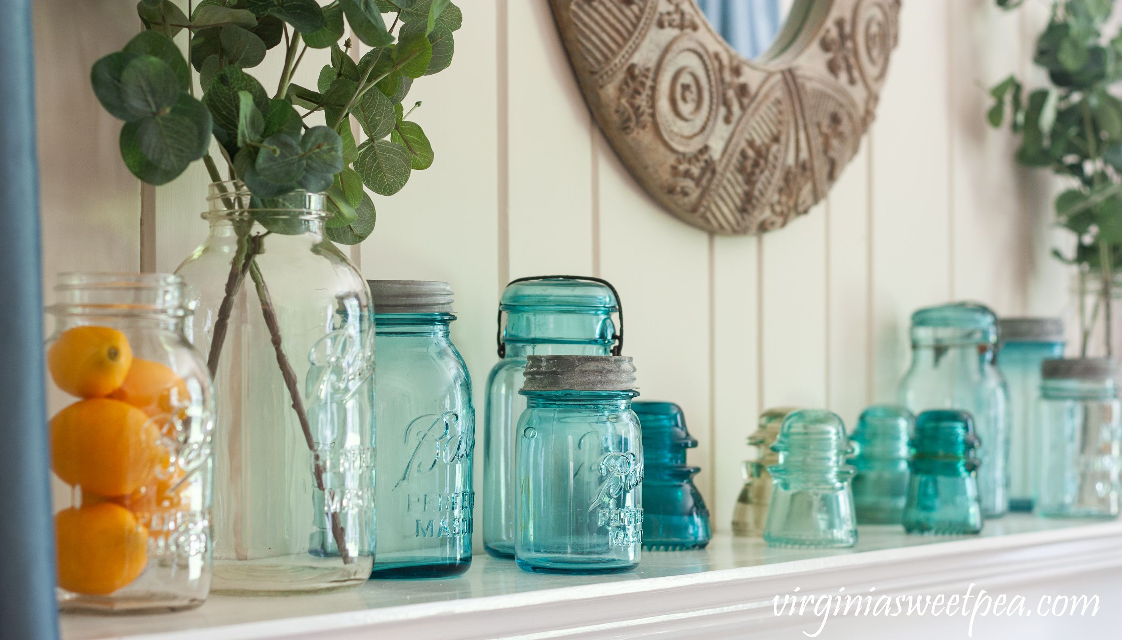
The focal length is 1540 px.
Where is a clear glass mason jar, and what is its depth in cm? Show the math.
Position in the image: (284, 395)
Edges: (267, 203), (304, 591)
Size in pixels = sqrt((304 - 267)^2 + (591 - 203)^2) = 390 px
Actual size: about 22.9 cm
Distance from the camera = focal length * actual size / size in pixels = 1540 * 22.9 / 390 = 90.4 cm
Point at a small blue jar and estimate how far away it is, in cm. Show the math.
Position in the image: (421, 435)
Edges: (414, 282), (427, 576)
Size in pixels = sqrt((427 - 414)^2 + (576 - 282)^2) = 294 px
Actual size: about 18.9 cm
Distance from the camera = focal length * actual size / size in pixels = 1540 * 18.9 / 294 = 99.0 cm
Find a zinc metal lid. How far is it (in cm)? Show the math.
Position in the image: (579, 373)
Edges: (525, 373), (634, 373)
Size in pixels = 634 - 525 = 109 px
Actual size: about 6.9 cm
Distance from the camera = focal length * actual size / size in pixels = 1540 * 6.9 / 109 = 97.5 cm
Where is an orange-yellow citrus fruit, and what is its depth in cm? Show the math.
Position in the image: (104, 446)
Edges: (50, 434), (158, 459)
Size in pixels = sqrt((158 - 50)^2 + (459 - 434)^2) = 111 px
Actual size: about 5.8 cm
Distance from the camera = focal length * actual size / size in pixels = 1540 * 5.8 / 111 = 80.5 cm
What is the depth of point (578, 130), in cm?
117.5
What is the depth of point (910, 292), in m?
1.434
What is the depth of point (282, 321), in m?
0.904
